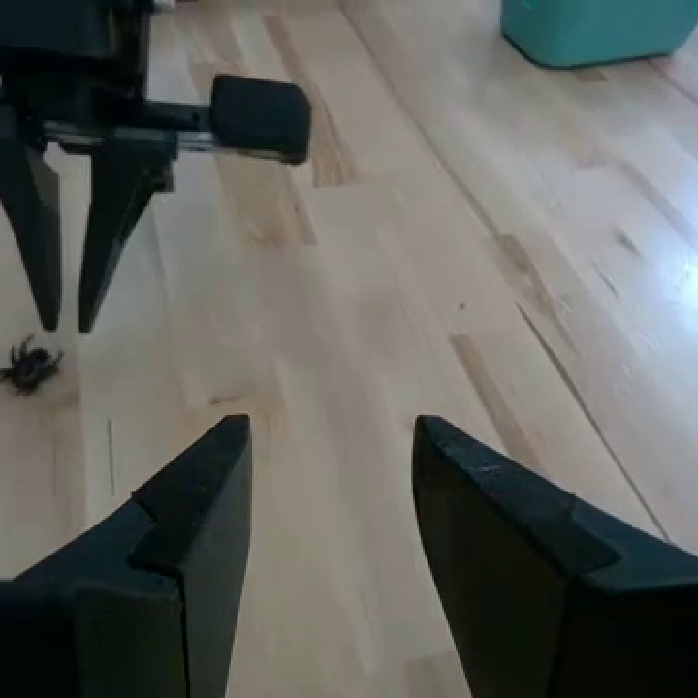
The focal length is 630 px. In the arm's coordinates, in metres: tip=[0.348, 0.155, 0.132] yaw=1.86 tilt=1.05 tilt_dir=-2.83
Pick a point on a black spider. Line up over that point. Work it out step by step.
Black spider: pixel (33, 367)
Spot straight below the gripper: (329, 658)
Offset right in the picture: about -0.134 m
Offset up in the picture: about 0.124 m
Picture right, in the arm's axes = (cos(yaw), sin(yaw)) = (cos(1.86), sin(1.86)) = (-0.285, 0.958)
Picture up, in the arm's axes = (-sin(yaw), cos(yaw)) = (-0.958, -0.285)
Move = offset right * picture right + offset up * picture up = -0.134 * (-0.285, 0.958) + 0.124 * (-0.958, -0.285) = (-0.081, -0.164) m
Target = tip + move = (0.348, 0.155) + (-0.081, -0.164) = (0.267, -0.009) m
Distance to move = sqrt((-0.081)^2 + (-0.164)^2) = 0.183 m
Lined up before moving (within 0.02 m)? 0.183 >= 0.02, so no
